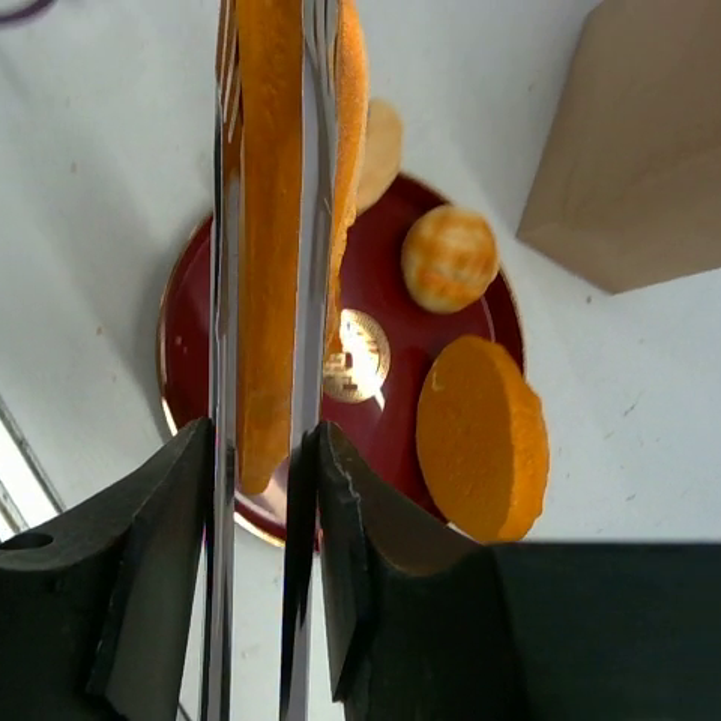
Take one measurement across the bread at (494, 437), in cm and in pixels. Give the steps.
Physical size ≈ 9.8 cm
Opposite edges: (416, 445), (546, 432)
Size in the image = √((546 - 416)² + (445 - 432)²) = 131 px
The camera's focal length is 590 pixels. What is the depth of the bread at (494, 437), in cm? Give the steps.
Depth = focal length · physical size / size in the image = 590 · 9.8 / 131 = 44.1 cm
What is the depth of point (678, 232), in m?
0.436
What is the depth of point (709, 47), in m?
0.374
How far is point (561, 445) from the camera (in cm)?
52.9
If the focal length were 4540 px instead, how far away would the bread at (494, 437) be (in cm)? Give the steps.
Depth = focal length · physical size / size in the image = 4540 · 9.8 / 131 = 339.6 cm
